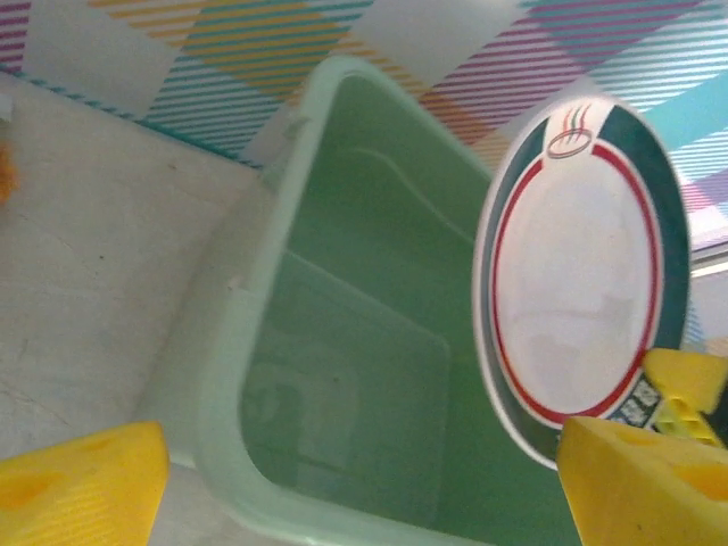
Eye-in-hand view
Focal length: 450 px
What's the lateral misalignment of the plastic bin @ [316, 383] relative to the jaws (centimeters)? Don't use digits.
=> Left: four centimetres
what depth is the plastic bin @ [316, 383] at
Answer in centimeters. Don't use digits.
=> Forty centimetres
How big is the sideways gap from the hand to the plate @ [582, 267], and which way (centimeters)? Don't use digits.
=> Right: twelve centimetres
What's the range from the camera to the plate @ [582, 267] (centimeters)? Don't use digits.
=> Twenty-four centimetres
